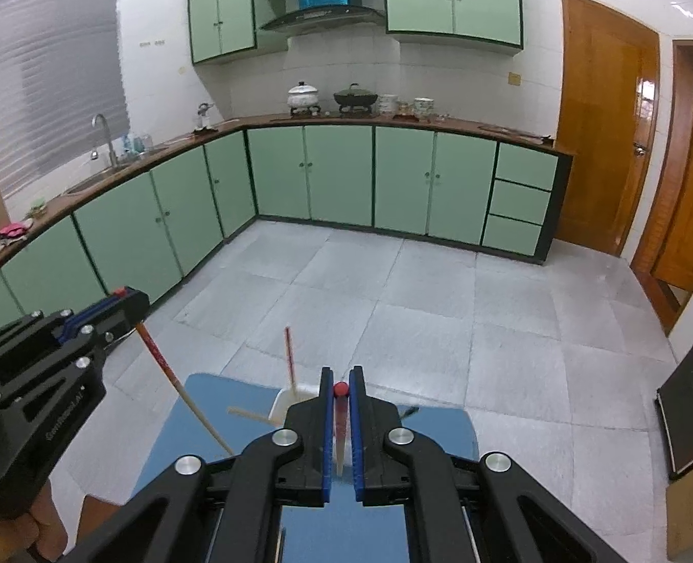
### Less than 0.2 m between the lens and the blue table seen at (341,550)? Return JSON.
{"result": false}

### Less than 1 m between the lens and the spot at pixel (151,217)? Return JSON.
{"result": false}

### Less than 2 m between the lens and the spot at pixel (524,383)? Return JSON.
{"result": true}

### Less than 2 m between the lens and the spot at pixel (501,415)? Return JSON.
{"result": true}

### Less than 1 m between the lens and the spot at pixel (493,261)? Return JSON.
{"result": false}

